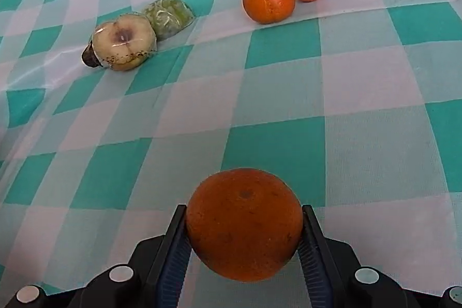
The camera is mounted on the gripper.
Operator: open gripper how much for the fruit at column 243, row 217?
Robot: 40mm
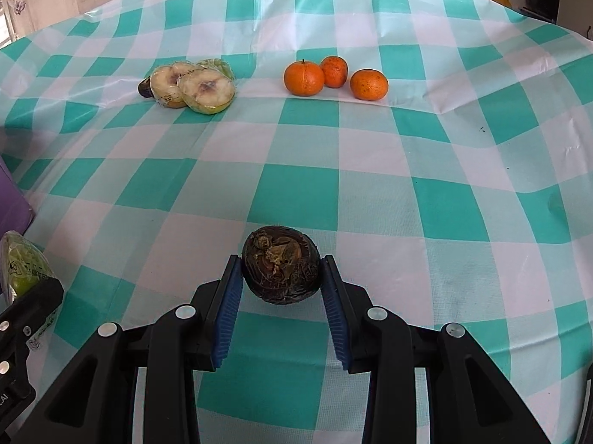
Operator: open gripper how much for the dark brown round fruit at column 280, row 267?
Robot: 34mm
